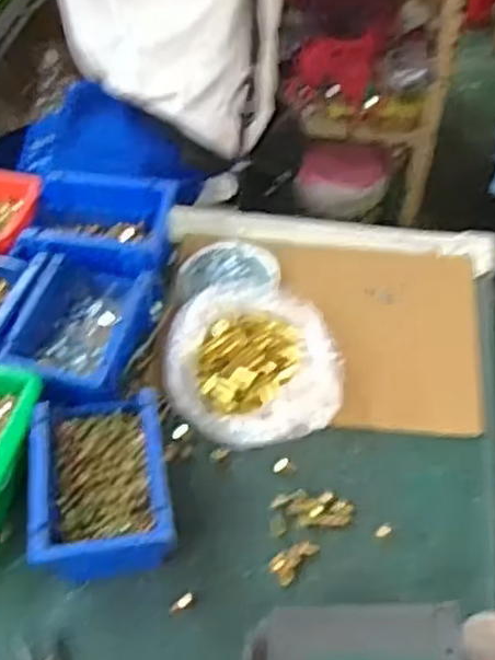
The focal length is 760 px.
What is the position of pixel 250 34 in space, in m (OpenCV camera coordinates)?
(0.003, -0.343, 0.908)

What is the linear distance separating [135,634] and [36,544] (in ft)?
0.35

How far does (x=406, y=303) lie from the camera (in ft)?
2.57

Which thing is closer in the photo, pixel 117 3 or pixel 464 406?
pixel 464 406

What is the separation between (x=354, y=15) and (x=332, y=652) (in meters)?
1.63

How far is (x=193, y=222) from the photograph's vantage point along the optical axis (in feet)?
2.91

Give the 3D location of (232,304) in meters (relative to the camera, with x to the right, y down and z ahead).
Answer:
(-0.014, -0.024, 0.742)

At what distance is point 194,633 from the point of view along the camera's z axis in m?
0.58

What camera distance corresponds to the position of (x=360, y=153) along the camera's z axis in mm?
1956

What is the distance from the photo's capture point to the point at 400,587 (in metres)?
0.60

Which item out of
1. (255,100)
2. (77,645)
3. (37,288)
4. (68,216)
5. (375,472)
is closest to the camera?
(77,645)

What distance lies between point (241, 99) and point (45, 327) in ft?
1.24

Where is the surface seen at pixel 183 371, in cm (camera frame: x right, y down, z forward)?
(-5.9, 3.9, 69.9)

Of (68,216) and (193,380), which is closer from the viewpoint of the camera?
(193,380)

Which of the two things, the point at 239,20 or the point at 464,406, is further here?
the point at 239,20

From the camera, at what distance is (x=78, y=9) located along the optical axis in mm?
901

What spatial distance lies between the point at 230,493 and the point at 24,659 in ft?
0.68

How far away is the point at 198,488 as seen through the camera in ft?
2.16

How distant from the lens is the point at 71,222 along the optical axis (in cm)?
83.1

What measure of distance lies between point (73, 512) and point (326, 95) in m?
1.38

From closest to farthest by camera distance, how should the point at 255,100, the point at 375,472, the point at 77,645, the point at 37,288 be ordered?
the point at 77,645
the point at 375,472
the point at 37,288
the point at 255,100

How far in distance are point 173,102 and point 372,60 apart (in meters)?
0.92

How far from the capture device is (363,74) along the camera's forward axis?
1.72 meters
